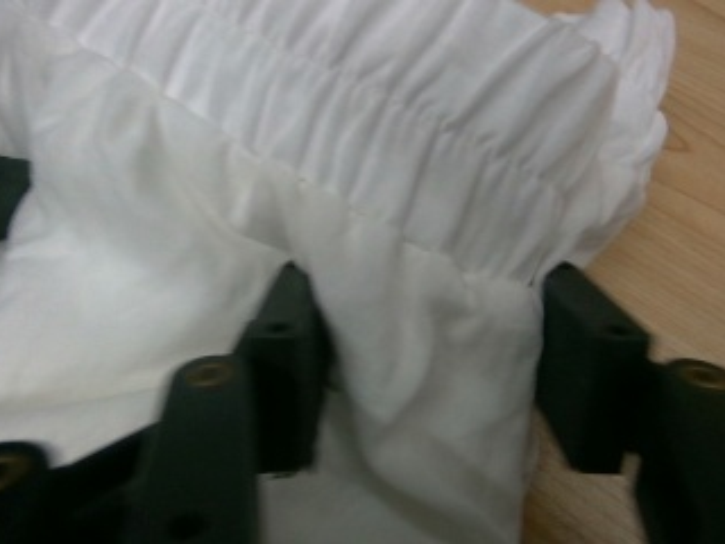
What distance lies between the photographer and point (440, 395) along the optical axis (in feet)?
0.277

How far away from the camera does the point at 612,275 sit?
4.22 inches

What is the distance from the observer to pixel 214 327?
0.302 ft

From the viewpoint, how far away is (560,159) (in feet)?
0.314

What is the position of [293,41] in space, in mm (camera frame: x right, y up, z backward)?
(-15, 52, -111)

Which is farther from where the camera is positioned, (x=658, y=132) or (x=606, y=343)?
(x=658, y=132)

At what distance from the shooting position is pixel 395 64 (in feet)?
0.344

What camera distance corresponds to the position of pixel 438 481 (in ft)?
0.260

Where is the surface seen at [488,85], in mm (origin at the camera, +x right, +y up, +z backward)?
(26, 38, -99)

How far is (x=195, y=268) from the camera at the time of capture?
9.6 cm

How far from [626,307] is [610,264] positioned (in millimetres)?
14

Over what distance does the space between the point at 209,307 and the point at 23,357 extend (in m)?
0.034

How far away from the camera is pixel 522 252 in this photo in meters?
0.092

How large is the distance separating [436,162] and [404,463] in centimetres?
5.6

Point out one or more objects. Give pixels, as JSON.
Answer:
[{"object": "band", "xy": [372, 125]}]

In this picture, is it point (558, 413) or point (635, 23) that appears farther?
point (635, 23)
